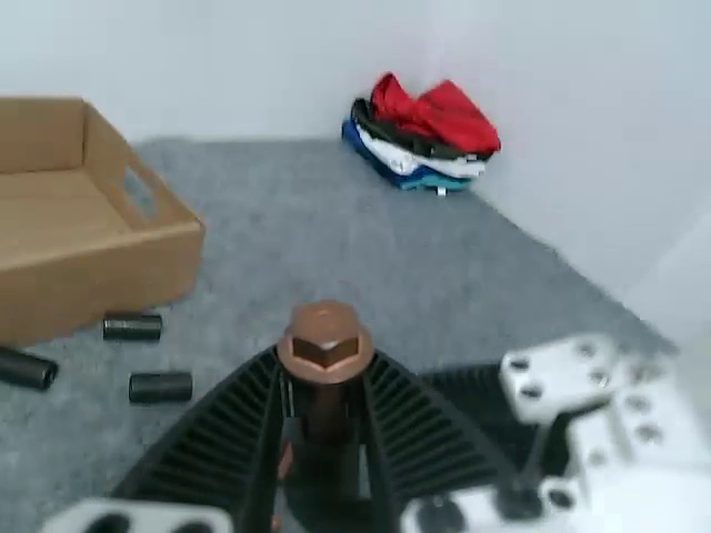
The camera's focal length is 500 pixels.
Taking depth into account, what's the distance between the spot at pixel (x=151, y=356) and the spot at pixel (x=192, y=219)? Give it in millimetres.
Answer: Somewhere around 98 mm.
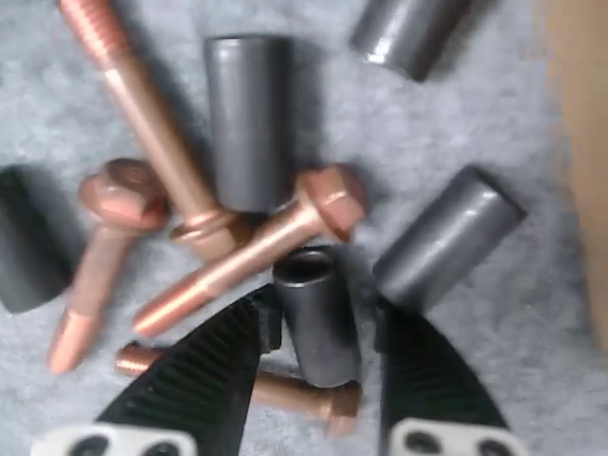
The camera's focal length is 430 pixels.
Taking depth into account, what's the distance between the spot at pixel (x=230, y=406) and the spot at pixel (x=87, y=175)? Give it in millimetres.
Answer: Somewhere around 66 mm.
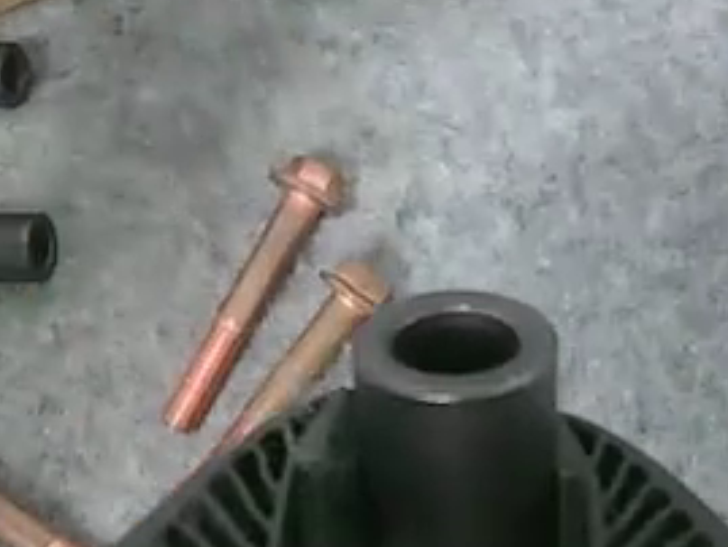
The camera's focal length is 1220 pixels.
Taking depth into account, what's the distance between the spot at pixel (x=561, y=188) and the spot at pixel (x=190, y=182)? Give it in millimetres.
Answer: Somewhere around 100 mm.
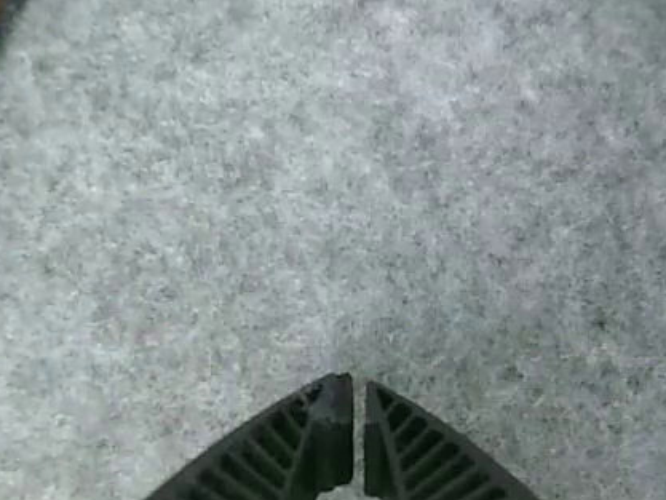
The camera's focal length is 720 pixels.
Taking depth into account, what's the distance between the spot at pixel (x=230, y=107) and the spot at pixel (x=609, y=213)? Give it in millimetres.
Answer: Somewhere around 81 mm.
